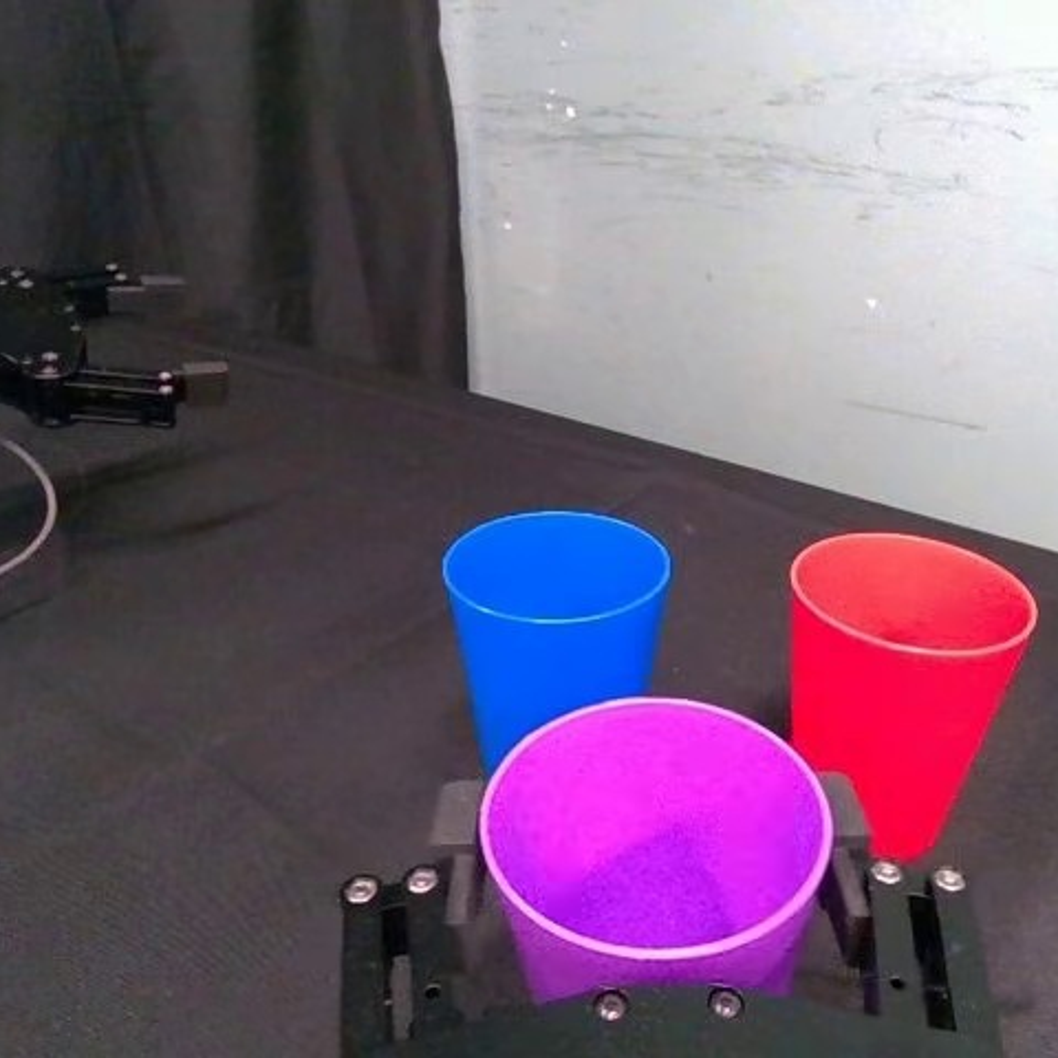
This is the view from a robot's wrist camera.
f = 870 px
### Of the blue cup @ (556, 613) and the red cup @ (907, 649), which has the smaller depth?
The red cup

